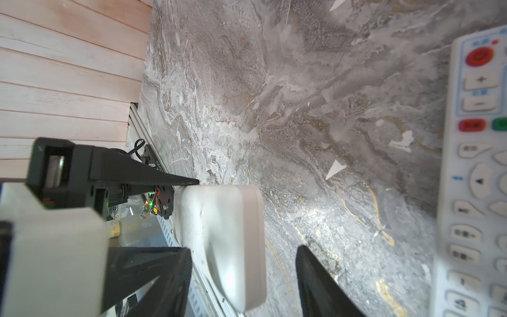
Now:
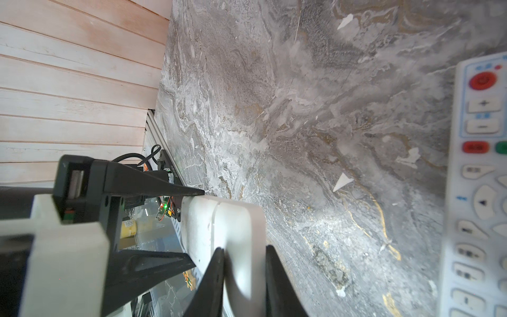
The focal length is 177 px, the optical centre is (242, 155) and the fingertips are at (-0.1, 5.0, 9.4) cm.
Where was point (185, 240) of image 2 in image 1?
[179, 233]
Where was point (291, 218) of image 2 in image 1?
[283, 209]
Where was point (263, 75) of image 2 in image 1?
[253, 62]
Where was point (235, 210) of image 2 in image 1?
[229, 192]
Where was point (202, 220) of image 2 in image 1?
[195, 208]
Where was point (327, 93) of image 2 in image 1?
[319, 78]
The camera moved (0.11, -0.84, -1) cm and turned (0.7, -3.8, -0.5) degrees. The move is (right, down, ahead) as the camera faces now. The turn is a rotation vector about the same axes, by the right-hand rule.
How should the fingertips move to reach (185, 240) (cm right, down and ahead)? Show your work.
Same point in image 1: (179, 233)
Lens distortion: small
Corrected for the turn = (179, 233) rotated by (-0.7, 3.8, 0.5) degrees = (191, 233)
Parallax in y = 233 - 240 = -7 px, too small to triangulate
Estimated depth: about 16.8 cm
Right of the camera: about -5.4 cm
Down from the camera: about 7.5 cm
From the fingertips = (right, down, depth) - fingertips = (-5.4, 7.5, 16.8) - (-0.1, 5.0, 9.4) = (-5.3, 2.5, 7.4) cm
Between the fingers? no
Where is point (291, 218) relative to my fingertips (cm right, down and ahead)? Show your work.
Same point in image 1: (283, 209)
Lens distortion: small
Corrected for the turn = (283, 209) rotated by (-0.7, 3.8, 0.5) degrees = (295, 213)
Parallax in y = 213 - 218 = -5 px, too small to triangulate
Estimated depth: about 19.7 cm
Right of the camera: about 5.5 cm
Down from the camera: about 6.6 cm
From the fingertips = (right, down, depth) - fingertips = (5.5, 6.6, 19.7) - (-0.1, 5.0, 9.4) = (5.6, 1.6, 10.3) cm
Between the fingers? no
